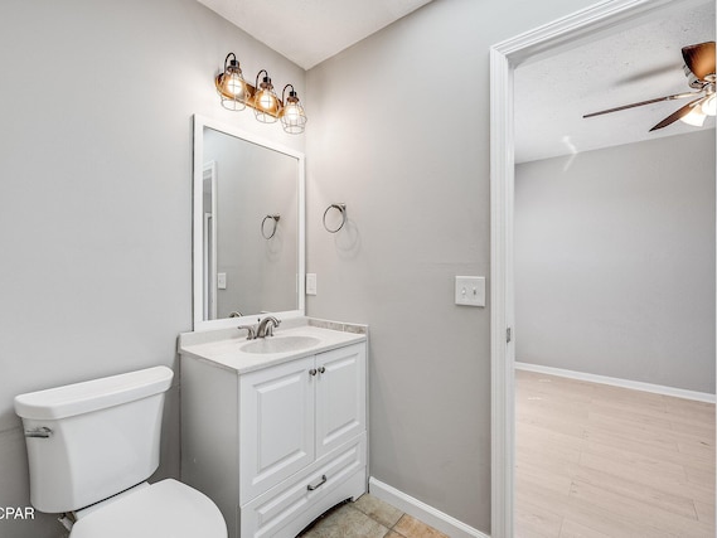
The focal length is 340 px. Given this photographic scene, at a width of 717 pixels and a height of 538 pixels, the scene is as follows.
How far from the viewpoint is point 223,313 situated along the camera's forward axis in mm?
1674

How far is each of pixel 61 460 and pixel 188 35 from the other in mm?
1755

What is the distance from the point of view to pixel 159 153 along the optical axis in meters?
1.43

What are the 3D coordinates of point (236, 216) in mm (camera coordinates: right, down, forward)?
(-652, -281, 1763)

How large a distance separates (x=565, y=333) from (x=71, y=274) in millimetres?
4280

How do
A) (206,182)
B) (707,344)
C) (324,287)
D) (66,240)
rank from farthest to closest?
(707,344) → (324,287) → (206,182) → (66,240)

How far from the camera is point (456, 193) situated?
153cm

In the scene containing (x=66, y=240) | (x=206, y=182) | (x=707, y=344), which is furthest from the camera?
(x=707, y=344)

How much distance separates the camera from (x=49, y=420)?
0.99 meters

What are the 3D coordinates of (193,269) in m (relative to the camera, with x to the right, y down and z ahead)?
(-0.77, 0.00, 1.53)

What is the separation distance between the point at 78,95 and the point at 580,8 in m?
1.86

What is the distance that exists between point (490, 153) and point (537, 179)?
305 cm

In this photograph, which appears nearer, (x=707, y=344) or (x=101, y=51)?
(x=101, y=51)

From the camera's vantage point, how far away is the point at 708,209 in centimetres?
315

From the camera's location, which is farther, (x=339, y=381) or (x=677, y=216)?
(x=677, y=216)

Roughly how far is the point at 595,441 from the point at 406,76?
2679 millimetres

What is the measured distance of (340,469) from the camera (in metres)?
1.64

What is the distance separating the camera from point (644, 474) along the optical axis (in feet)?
6.65

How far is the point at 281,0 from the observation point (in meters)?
1.56

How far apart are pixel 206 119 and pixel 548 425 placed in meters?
3.10

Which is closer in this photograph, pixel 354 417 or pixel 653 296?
pixel 354 417

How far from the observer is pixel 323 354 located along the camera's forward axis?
5.04 feet

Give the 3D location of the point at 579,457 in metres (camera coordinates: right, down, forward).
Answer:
(1.40, 1.20, 2.19)
